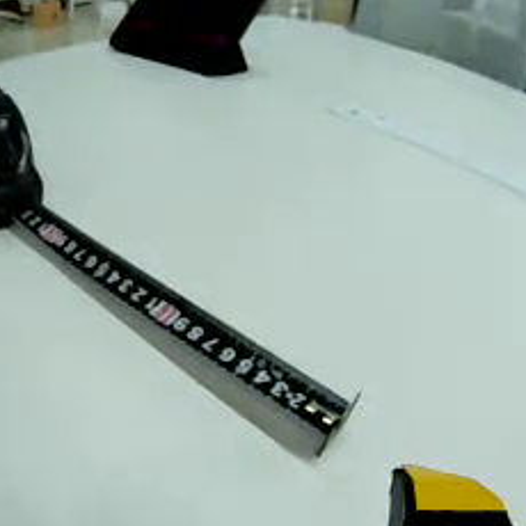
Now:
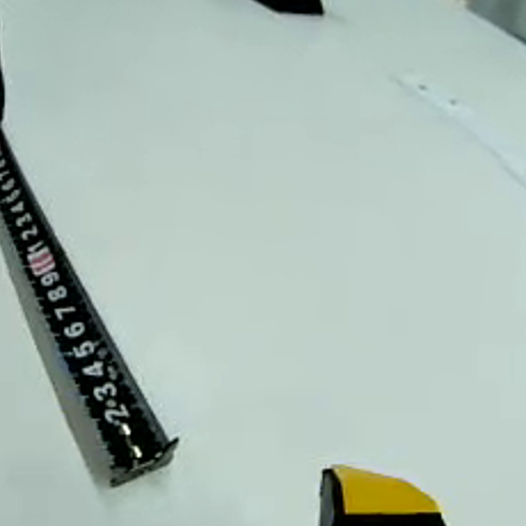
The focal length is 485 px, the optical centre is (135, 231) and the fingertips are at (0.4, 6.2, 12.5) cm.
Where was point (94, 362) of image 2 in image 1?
[259, 372]
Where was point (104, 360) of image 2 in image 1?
[266, 368]
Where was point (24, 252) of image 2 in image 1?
[144, 311]
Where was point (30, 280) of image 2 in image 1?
[165, 330]
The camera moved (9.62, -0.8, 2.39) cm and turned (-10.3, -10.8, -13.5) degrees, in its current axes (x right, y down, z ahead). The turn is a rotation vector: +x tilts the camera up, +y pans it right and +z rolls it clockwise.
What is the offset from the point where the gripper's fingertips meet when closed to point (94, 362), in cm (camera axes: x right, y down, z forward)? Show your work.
Match in image 1: (259, 372)
Lens distortion: small
With the camera's turn undone = (259, 372) rotated by (10.3, 10.8, 13.5) degrees = (326, 323)
Shift in x = 326 − 94 = 232 px
Pixels from centre = 326 − 135 = 191 px
Depth = (focal length × move right − pixels from centre × move ahead) / shift = (485 × 9.62 − 191 × 2.39) / 232 = (4665.7 − 456.49) / 232 = 4209.21 / 232 = 18.1 cm
Right of the camera = (x − centre x) × depth / focal length = (94 − 135) × 18.1 / 485 = -1.5 cm
Down from the camera = (y − centre y) × depth / focal length = (362 − 231) × 18.1 / 485 = 4.9 cm
Offset = (right, down, depth) − fingertips = (-1.5, 4.9, 18.1) − (0.4, 6.2, 12.5) = (-1.9, -1.3, 5.6) cm
Would closing now pinch that exact spot? no
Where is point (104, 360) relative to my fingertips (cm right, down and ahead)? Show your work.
Match in image 1: (266, 368)
Lens distortion: small
With the camera's turn undone = (266, 368) rotated by (10.3, 10.8, 13.5) degrees = (335, 322)
Shift in x = 335 − 104 = 231 px
Pixels from centre = 335 − 135 = 200 px
Depth = (focal length × move right − pixels from centre × move ahead) / shift = (485 × 9.62 − 200 × 2.39) / 231 = (4665.7 − 478) / 231 = 4187.7 / 231 = 18.1 cm
Right of the camera = (x − centre x) × depth / focal length = (104 − 135) × 18.1 / 485 = -1.2 cm
Down from the camera = (y − centre y) × depth / focal length = (360 − 231) × 18.1 / 485 = 4.8 cm
Offset = (right, down, depth) − fingertips = (-1.2, 4.8, 18.1) − (0.4, 6.2, 12.5) = (-1.6, -1.4, 5.6) cm
Would closing now pinch that exact spot? no
